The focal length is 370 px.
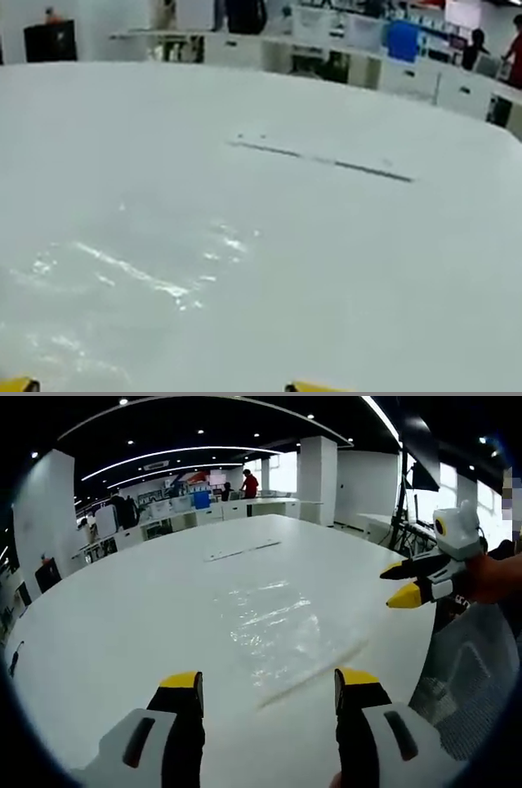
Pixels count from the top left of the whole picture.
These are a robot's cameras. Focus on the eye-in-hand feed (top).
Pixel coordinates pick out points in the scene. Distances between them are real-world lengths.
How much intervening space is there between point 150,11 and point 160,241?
8.343 ft

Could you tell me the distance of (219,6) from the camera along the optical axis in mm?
2332

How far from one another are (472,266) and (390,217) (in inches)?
4.40

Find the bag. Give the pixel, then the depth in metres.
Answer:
[70, 296], 0.243 metres

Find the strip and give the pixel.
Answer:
(330,162)

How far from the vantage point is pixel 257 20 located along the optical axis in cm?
233.5

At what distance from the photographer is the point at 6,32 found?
2.250 metres

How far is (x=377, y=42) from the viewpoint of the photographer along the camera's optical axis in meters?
2.409

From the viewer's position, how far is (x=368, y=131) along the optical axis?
66.6 centimetres

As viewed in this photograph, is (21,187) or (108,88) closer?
(21,187)

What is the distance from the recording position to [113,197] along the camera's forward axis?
37.5 centimetres

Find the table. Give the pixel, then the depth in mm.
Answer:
(436,286), 305 mm

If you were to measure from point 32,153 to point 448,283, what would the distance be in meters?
0.551

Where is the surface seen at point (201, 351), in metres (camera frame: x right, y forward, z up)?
(-0.034, 0.222, -0.101)

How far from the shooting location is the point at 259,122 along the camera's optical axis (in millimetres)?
637

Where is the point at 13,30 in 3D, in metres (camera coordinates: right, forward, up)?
(-1.907, 2.235, 1.400)

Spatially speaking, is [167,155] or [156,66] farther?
[156,66]

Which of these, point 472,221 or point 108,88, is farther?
point 108,88

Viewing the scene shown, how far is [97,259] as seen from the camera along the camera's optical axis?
0.284 meters

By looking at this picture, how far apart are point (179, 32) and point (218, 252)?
7.775 feet
